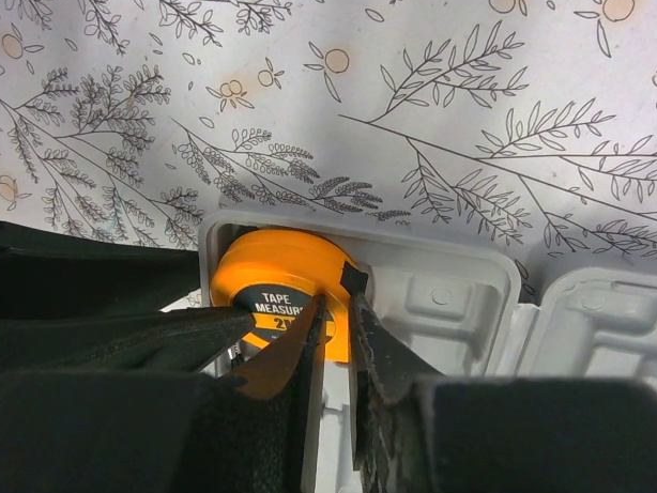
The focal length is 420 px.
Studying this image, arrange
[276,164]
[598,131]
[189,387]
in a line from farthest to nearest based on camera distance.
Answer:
[276,164], [598,131], [189,387]

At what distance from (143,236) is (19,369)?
0.339ft

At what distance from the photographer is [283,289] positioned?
0.147 meters

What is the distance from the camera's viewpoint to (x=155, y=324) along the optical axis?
133 millimetres

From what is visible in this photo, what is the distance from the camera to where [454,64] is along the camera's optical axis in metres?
0.139

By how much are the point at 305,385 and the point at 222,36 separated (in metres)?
0.134

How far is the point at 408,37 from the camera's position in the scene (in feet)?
0.456

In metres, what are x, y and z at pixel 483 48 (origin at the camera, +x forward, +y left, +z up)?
(0.135, -0.051, 0.065)

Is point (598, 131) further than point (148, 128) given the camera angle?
No

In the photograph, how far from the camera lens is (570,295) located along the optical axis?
0.152m

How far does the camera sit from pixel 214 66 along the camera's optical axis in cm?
15.7

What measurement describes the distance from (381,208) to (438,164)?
0.027 metres

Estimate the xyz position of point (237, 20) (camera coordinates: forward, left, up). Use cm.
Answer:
(14.8, 3.2, 8.0)

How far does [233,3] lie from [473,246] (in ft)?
0.398

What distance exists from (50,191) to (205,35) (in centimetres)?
11.0

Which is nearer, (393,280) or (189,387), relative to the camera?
(189,387)

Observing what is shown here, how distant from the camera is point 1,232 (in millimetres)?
131

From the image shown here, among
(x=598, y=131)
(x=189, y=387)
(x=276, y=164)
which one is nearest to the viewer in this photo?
(x=189, y=387)

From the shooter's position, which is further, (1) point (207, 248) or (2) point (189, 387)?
(1) point (207, 248)

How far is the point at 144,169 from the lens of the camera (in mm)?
182

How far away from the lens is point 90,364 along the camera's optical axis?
0.116 meters

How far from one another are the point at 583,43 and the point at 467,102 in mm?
38

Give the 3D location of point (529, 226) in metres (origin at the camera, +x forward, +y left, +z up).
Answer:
(0.156, -0.076, 0.008)
